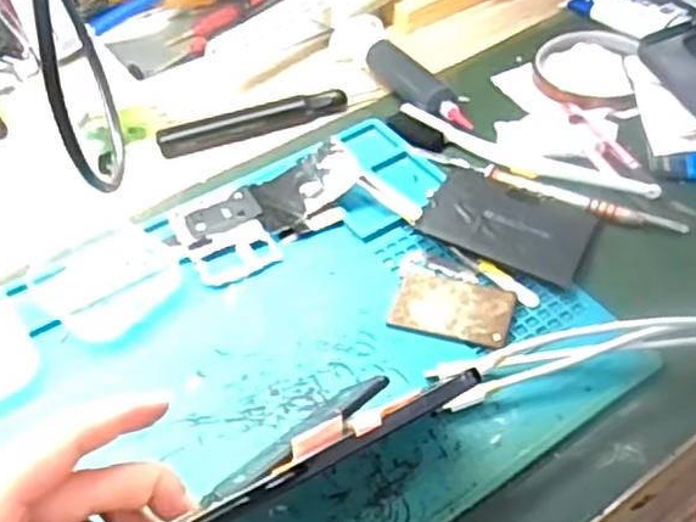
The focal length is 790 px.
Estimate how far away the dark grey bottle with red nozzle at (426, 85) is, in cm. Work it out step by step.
Endpoints: (367, 49), (472, 131)
Physical size ≈ 8.8 cm
Apparent size = √((472 - 367)² + (131 - 49)²) = 133 px
Distance = focal length × physical size / apparent size = 790 × 8.8 / 133 = 52.3 cm
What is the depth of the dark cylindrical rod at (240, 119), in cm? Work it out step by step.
Endpoints: (158, 146), (348, 97)
Physical size ≈ 12.7 cm
Apparent size = √((348 - 158)² + (146 - 97)²) = 196 px
Distance = focal length × physical size / apparent size = 790 × 12.7 / 196 = 51.2 cm
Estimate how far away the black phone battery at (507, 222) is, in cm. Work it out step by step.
Endpoints: (430, 197), (584, 258)
Physical size ≈ 9.2 cm
Apparent size = √((584 - 430)² + (258 - 197)²) = 166 px
Distance = focal length × physical size / apparent size = 790 × 9.2 / 166 = 43.8 cm
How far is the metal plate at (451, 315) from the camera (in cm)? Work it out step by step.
Endpoints: (395, 296), (512, 322)
Physical size ≈ 6.2 cm
Apparent size = √((512 - 395)² + (322 - 296)²) = 120 px
Distance = focal length × physical size / apparent size = 790 × 6.2 / 120 = 40.8 cm
